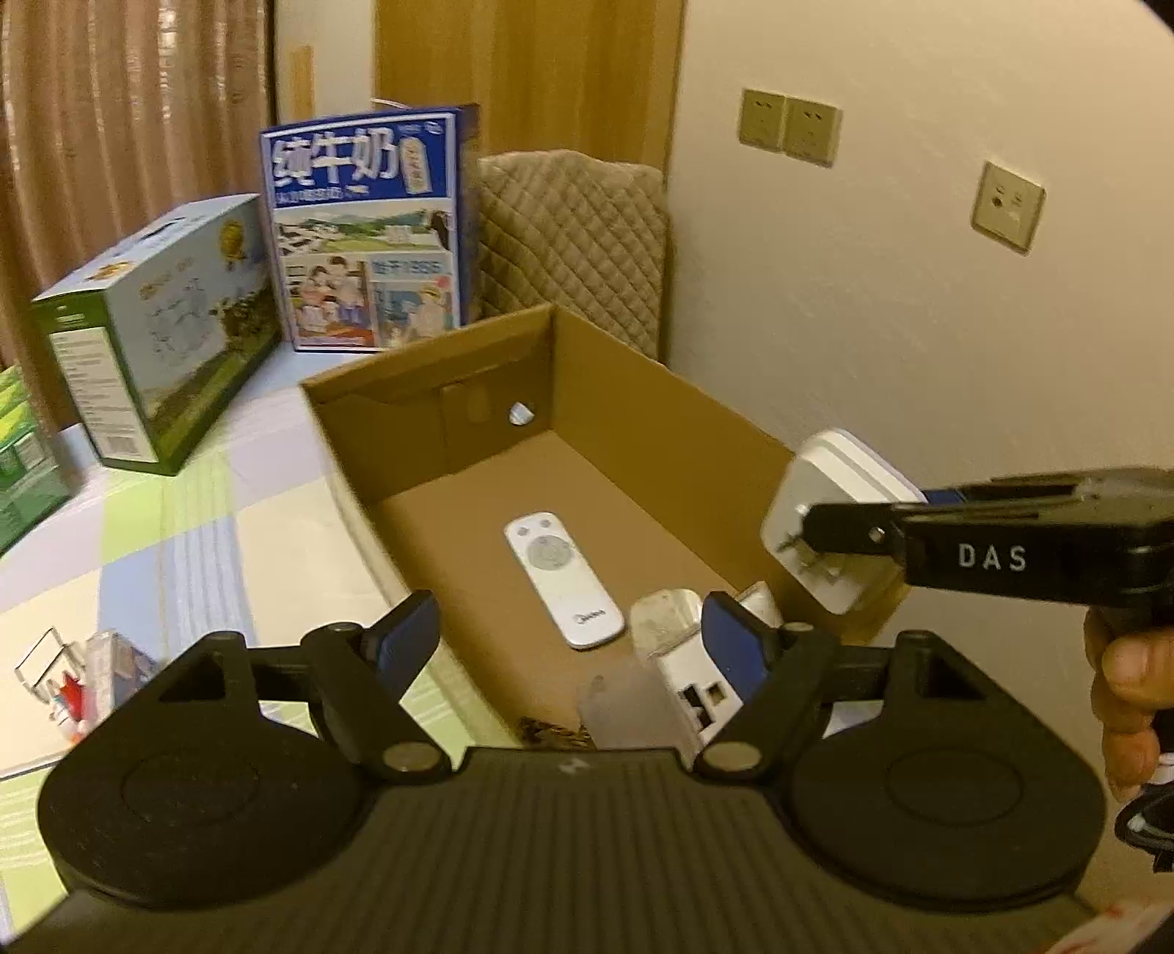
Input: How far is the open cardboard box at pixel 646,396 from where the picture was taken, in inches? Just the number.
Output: 15.1
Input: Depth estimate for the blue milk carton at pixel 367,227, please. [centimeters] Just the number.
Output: 50.9
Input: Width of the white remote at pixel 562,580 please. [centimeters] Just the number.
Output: 4.1
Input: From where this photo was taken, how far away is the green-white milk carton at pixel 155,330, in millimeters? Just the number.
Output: 380
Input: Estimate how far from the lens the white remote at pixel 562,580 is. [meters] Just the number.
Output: 0.366
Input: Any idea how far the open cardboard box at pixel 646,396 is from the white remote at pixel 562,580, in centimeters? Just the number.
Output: 14.1
